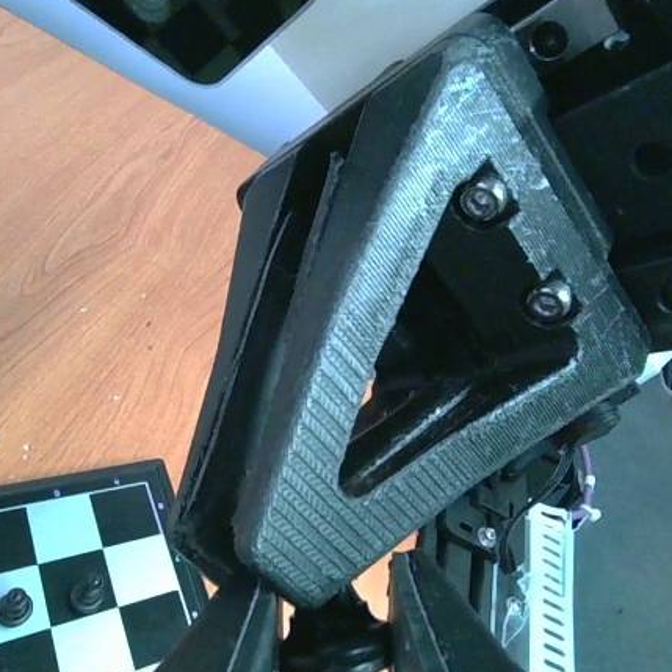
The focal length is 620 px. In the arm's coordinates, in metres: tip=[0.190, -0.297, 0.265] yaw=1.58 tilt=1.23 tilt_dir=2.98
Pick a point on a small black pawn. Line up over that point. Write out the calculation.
Small black pawn: at (14, 606)
Going straight down, the gripper lands at: (337, 591)
Gap right in the picture ≈ -0.056 m
Gap up in the picture ≈ 0.071 m (measured parallel to the ground, though from here the point appears below the landing spot)
Picture right, in the arm's axes = (cos(yaw), sin(yaw)) = (cos(1.58), sin(1.58)) = (-0.009, 1.000)
Picture up, in the arm's axes = (-sin(yaw), cos(yaw)) = (-1.000, -0.009)
Move = gap right × picture right + gap up × picture up = -0.056 × (-0.009, 1.000) + 0.071 × (-1.000, -0.009) = (-0.070, -0.057) m
New position = tip + move = (0.190, -0.297) + (-0.070, -0.057) = (0.120, -0.354) m
Distance to move = √((-0.070)² + (-0.057)²) = 0.090 m
Lined up before moving (within 0.02 m)? 0.090 ≥ 0.02, so no
